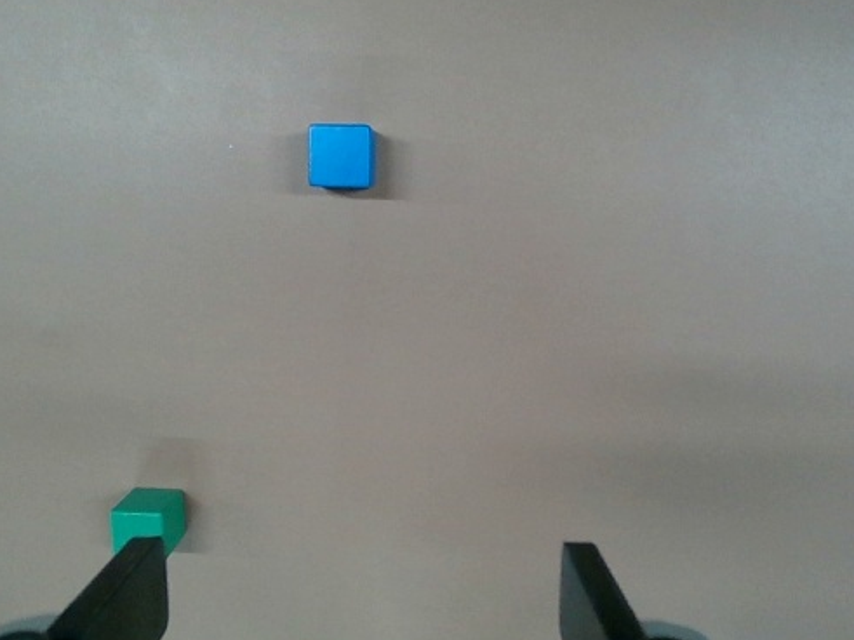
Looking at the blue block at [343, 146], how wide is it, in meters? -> 0.051 meters
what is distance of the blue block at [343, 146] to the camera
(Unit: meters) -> 0.533 meters
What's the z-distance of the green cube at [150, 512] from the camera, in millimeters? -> 610 millimeters
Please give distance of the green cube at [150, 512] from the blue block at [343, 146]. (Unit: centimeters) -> 37.1 centimeters
